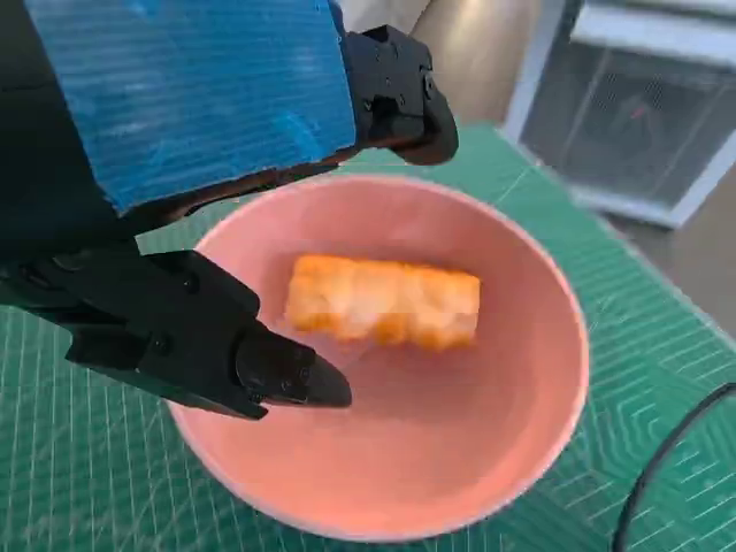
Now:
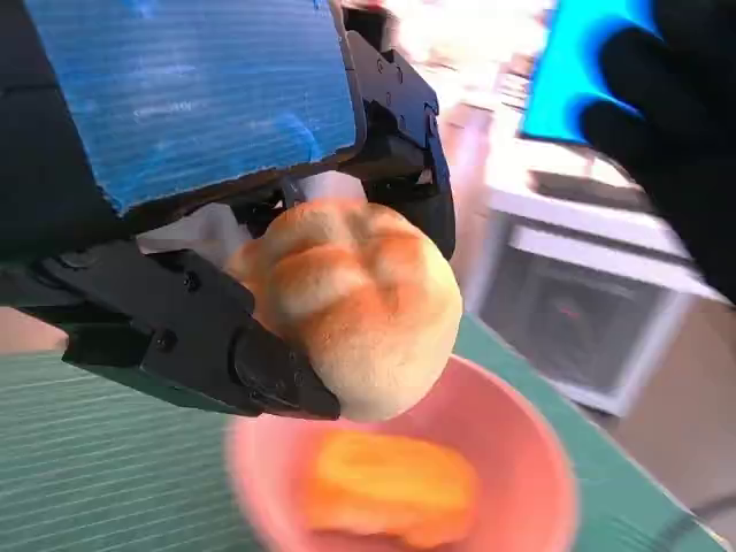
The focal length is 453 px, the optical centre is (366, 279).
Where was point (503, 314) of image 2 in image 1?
[554, 124]
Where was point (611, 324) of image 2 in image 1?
[687, 127]
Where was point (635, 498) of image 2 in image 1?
[669, 335]
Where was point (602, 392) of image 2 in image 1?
[663, 206]
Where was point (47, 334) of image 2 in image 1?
hidden
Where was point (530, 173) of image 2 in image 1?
out of view
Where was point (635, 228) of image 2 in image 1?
out of view
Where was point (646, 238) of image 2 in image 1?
out of view
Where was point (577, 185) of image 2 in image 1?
out of view
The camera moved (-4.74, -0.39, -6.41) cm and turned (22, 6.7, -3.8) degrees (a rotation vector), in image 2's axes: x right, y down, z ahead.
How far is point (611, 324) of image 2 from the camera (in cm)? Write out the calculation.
Same point in image 1: (687, 127)
Lens distortion: small
Without the rotation = (687, 127) rotated by (-22, -6.7, 3.8) degrees = (605, 328)
Shift in x = 605 - 611 = -6 px, too small to triangulate
Depth ≈ 118.5 cm
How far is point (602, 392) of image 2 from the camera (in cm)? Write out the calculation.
Same point in image 1: (663, 206)
Lens distortion: small
Without the rotation = (663, 206) rotated by (-22, -6.7, 3.8) degrees = (595, 399)
Shift in x = 595 - 602 = -7 px, too small to triangulate
Depth ≈ 128.8 cm
